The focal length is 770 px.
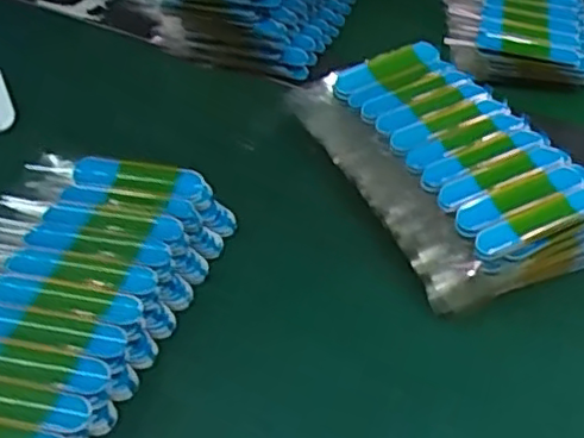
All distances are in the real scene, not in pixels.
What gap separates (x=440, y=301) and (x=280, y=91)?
0.554 feet

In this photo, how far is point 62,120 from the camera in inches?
18.20

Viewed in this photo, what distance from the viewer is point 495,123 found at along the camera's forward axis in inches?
14.41

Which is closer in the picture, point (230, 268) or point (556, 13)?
point (230, 268)

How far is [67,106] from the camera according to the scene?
46.4 centimetres

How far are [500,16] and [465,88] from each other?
0.105 m

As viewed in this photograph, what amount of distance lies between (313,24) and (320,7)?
0.057ft

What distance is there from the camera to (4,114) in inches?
17.47

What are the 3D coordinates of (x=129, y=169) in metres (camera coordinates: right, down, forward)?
(-0.076, -0.024, 0.379)

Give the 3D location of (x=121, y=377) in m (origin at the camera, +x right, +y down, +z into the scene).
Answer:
(-0.065, 0.062, 0.314)

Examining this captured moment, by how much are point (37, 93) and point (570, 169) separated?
0.994 ft

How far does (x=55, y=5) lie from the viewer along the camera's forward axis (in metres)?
0.528

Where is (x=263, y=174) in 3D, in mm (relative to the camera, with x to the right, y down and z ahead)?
(-14, -23, 406)

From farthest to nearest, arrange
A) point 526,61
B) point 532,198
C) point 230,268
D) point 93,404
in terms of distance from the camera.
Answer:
point 526,61, point 230,268, point 532,198, point 93,404

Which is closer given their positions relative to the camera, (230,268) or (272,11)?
(230,268)

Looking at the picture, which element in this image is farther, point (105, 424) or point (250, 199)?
point (250, 199)

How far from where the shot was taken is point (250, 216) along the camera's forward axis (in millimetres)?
387

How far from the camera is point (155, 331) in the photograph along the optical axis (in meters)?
0.331

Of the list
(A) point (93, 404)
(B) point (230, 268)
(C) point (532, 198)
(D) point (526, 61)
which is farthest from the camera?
(D) point (526, 61)

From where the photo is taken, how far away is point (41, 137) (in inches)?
18.03

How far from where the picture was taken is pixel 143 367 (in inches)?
12.77

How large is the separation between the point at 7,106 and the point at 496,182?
0.278m

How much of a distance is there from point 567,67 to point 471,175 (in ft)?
0.483
